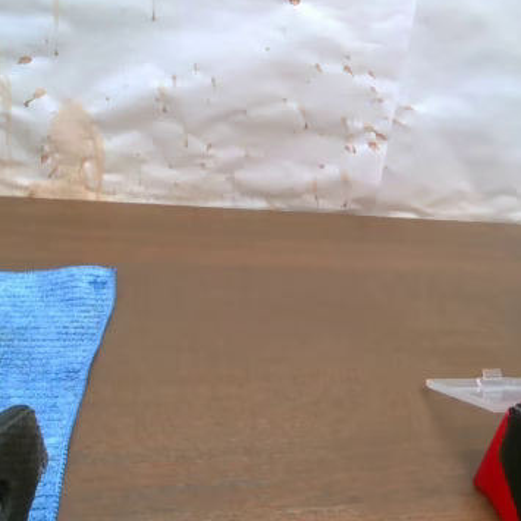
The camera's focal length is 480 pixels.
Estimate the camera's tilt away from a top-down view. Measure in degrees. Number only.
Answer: 61
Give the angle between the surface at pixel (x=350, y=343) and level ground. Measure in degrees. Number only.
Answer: 0
